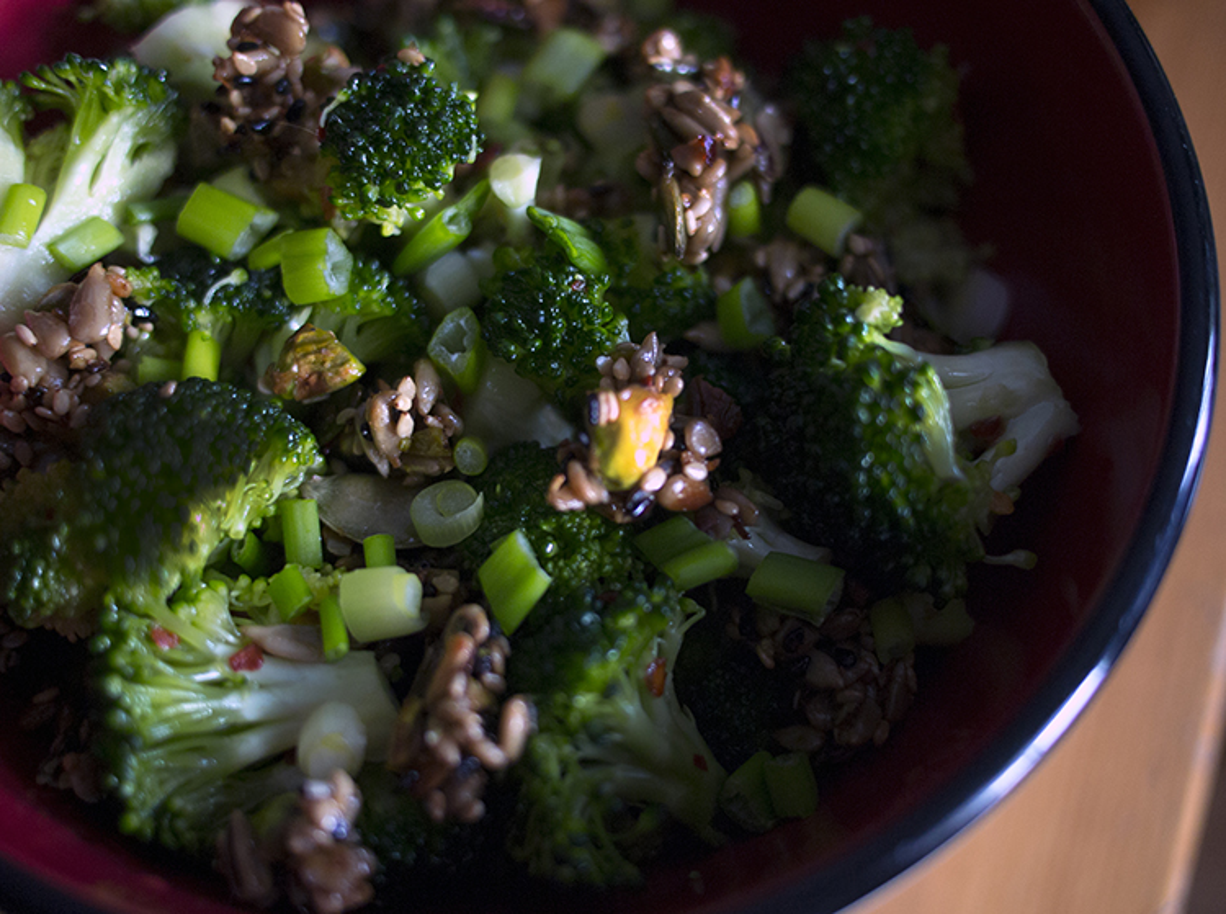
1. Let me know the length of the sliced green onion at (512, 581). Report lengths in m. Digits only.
0.015
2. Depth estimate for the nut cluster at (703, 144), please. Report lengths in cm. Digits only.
19.6
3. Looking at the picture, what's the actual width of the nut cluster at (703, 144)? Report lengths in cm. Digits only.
2.5
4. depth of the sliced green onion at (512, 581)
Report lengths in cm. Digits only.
17.5
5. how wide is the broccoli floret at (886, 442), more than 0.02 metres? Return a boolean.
True
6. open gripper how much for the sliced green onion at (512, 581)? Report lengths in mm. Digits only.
11
